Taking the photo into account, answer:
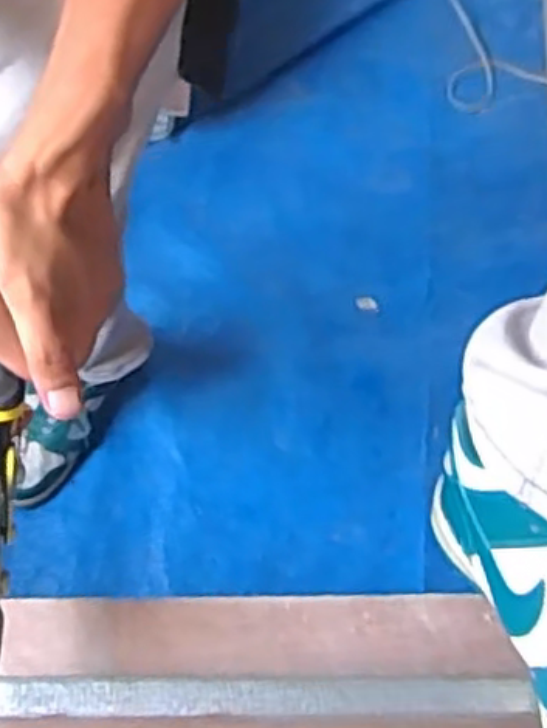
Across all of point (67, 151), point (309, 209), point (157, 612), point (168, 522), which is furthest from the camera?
point (309, 209)

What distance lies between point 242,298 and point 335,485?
31.4cm

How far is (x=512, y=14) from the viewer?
1.671 m

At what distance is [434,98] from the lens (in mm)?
1593

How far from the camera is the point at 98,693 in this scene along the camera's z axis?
440mm

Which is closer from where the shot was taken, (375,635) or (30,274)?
(30,274)

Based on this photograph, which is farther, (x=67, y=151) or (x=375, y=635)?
(x=375, y=635)

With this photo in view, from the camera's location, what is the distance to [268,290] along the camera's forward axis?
1.441 m

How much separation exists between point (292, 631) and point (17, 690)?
0.149 metres

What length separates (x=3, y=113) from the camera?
55.5cm

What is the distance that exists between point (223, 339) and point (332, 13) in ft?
1.951

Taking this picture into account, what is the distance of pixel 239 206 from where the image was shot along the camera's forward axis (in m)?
1.480

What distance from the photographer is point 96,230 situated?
454 mm

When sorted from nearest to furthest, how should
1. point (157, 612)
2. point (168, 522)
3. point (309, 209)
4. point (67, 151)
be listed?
point (67, 151) → point (157, 612) → point (168, 522) → point (309, 209)

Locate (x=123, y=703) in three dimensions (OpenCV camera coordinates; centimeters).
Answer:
(-7.0, 15.8, 43.9)

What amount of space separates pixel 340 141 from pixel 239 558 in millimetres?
685

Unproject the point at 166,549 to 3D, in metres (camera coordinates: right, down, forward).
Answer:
(-0.138, 0.239, 1.235)

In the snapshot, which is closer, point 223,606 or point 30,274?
point 30,274

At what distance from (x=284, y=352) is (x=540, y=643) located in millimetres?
972

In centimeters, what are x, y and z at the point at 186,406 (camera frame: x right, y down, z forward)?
(-12.2, 6.0, 134.3)

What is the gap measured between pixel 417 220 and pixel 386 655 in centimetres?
108.3

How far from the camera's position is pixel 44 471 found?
4.007 ft

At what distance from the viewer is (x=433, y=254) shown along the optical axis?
4.782ft
